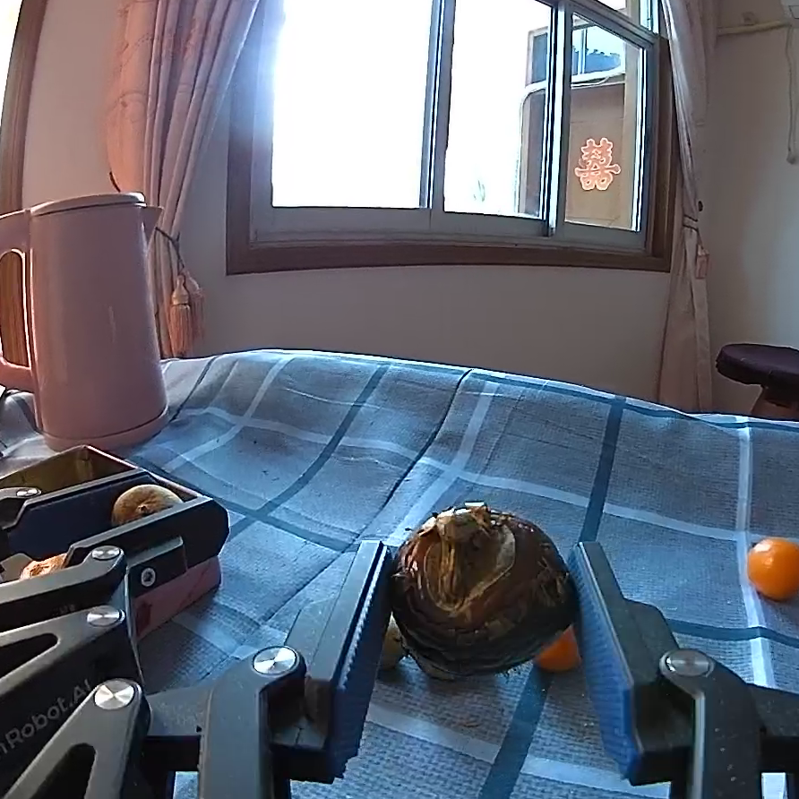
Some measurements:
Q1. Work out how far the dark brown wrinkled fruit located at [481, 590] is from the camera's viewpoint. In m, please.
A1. 0.102 m

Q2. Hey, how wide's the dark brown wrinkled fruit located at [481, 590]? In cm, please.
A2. 3.6 cm

